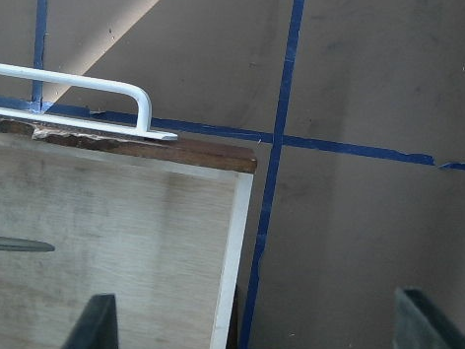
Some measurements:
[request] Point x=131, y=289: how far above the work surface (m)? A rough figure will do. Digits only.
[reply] 0.12
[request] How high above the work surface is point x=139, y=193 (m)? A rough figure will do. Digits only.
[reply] 0.11
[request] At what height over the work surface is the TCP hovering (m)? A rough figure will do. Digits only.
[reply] 0.29
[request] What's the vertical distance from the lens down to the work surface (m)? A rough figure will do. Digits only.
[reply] 0.44
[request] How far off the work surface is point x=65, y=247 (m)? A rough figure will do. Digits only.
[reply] 0.12
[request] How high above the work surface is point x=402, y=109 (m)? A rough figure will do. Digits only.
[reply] 0.00
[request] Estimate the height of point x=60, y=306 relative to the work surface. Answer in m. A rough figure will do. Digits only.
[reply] 0.12
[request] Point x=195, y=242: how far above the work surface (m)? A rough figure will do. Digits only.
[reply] 0.11
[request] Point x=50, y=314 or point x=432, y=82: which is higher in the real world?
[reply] point x=50, y=314
